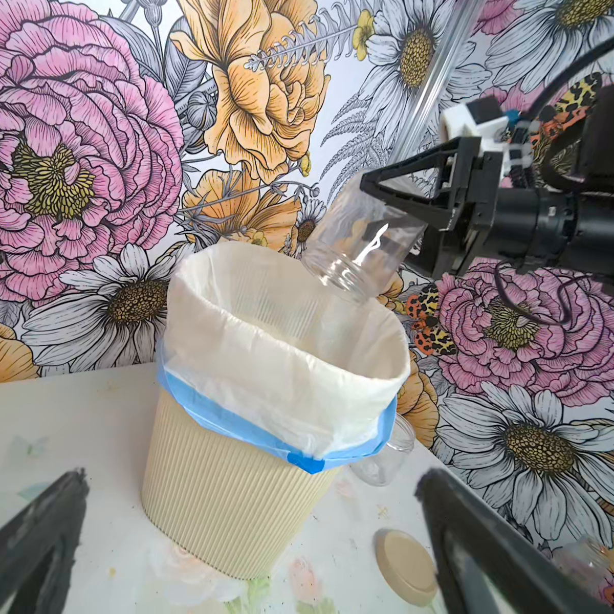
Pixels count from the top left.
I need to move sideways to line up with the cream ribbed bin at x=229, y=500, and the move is 0.03 m left.
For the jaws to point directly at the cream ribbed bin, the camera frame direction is down.
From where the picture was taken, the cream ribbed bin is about 0.35 m away.
